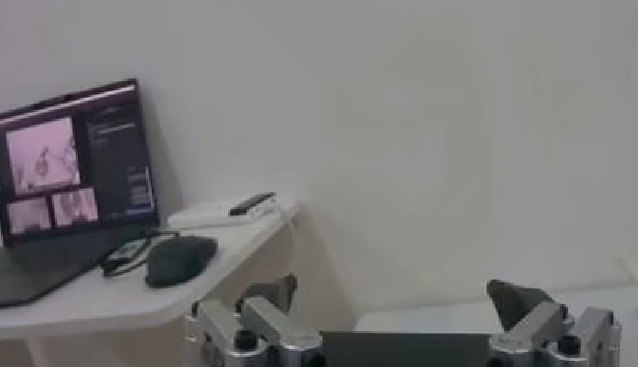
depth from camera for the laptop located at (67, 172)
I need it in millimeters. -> 912 millimeters
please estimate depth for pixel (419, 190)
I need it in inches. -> 28.9 inches
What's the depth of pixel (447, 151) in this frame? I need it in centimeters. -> 70.6 centimeters
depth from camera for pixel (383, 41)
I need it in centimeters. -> 70.1 centimeters
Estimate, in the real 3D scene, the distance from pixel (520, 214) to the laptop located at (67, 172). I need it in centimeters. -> 76.8 centimeters
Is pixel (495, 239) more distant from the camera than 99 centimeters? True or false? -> False
